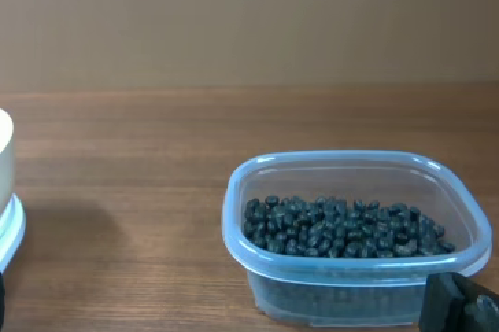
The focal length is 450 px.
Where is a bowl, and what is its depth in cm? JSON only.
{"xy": [311, 290], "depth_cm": 26.3}
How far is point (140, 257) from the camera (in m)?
0.36
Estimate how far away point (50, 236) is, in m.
0.38
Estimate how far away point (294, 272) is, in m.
0.24
